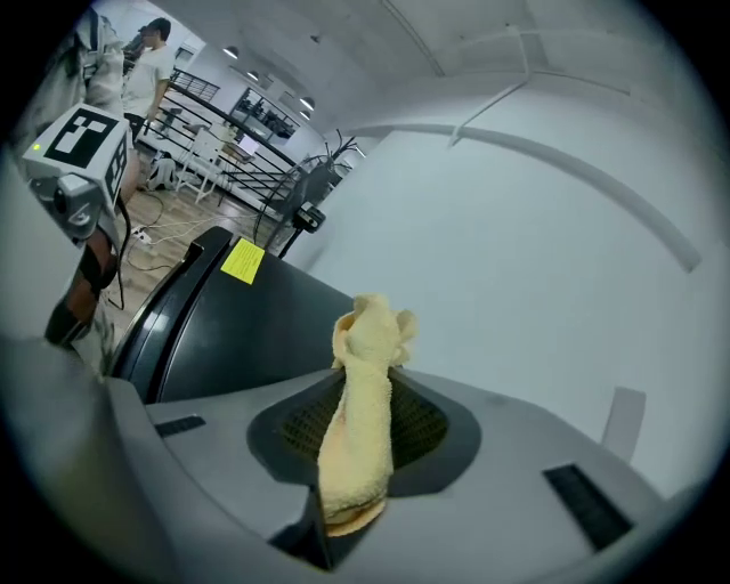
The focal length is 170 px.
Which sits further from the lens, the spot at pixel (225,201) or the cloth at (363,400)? That would be the spot at pixel (225,201).
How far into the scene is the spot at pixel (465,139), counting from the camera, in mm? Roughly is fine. Close to 802mm.
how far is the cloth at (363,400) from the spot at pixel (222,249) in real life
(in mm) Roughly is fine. Best guess: 249mm.
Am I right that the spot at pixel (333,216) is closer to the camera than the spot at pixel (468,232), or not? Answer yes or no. no
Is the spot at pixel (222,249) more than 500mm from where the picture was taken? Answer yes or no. no
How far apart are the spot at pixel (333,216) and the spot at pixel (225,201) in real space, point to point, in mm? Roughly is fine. My estimate is 2196mm.
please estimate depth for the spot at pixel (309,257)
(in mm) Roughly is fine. 1438mm.
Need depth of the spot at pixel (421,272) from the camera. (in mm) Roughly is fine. It's roughly 693mm from the lens.
